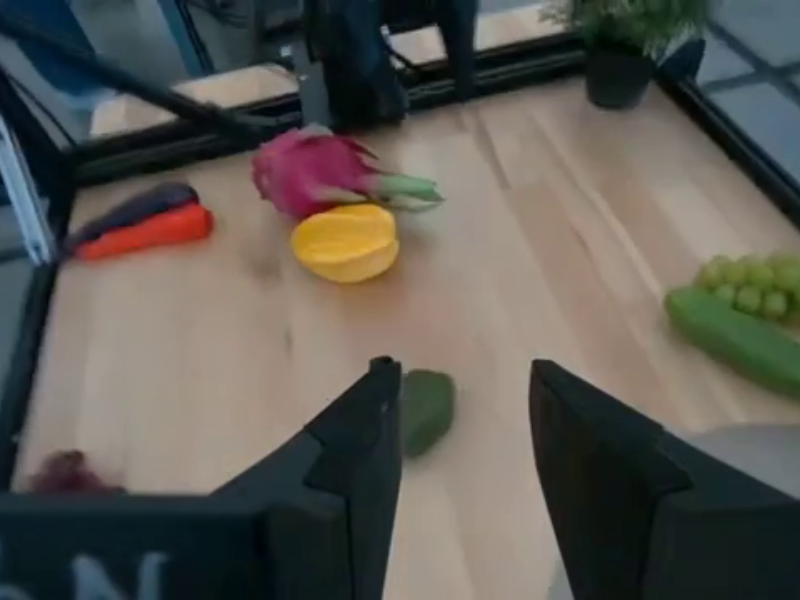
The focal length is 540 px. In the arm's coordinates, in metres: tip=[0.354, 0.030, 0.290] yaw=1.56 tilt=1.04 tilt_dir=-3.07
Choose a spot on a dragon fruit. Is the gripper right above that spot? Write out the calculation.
Dragon fruit: at (317, 174)
Spot straight below the gripper: below the image
Gap right in the image ≈ -0.124 m
Gap up in the image ≈ 0.354 m
Image right, in the arm's axes = (cos(yaw), sin(yaw)) = (cos(1.56), sin(1.56)) = (0.011, 1.000)
Image up, in the arm's axes = (-sin(yaw), cos(yaw)) = (-1.000, 0.011)
Move = gap right × image right + gap up × image up = -0.124 × (0.011, 1.000) + 0.354 × (-1.000, 0.011) = (-0.355, -0.120) m
Goal = tip + move = (0.354, 0.030) + (-0.355, -0.120) = (-0.001, -0.090) m
Length of the move = √((-0.355)² + (-0.120)²) = 0.375 m
Lined up (within 0.02 m)? 0.375 ≥ 0.02, so no
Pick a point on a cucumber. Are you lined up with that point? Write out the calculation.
Cucumber: at (735, 339)
Spot straight below the gripper: below the image
Gap right in the image ≈ 0.202 m
Gap up in the image ≈ 0.177 m
Image right, in the arm's axes = (cos(yaw), sin(yaw)) = (cos(1.56), sin(1.56)) = (0.011, 1.000)
Image up, in the arm's axes = (-sin(yaw), cos(yaw)) = (-1.000, 0.011)
Move = gap right × image right + gap up × image up = 0.202 × (0.011, 1.000) + 0.177 × (-1.000, 0.011) = (-0.175, 0.204) m
Goal = tip + move = (0.354, 0.030) + (-0.175, 0.204) = (0.179, 0.234) m
Length of the move = √((-0.175)² + 0.204²) = 0.269 m
Lined up (within 0.02 m)? 0.269 ≥ 0.02, so no
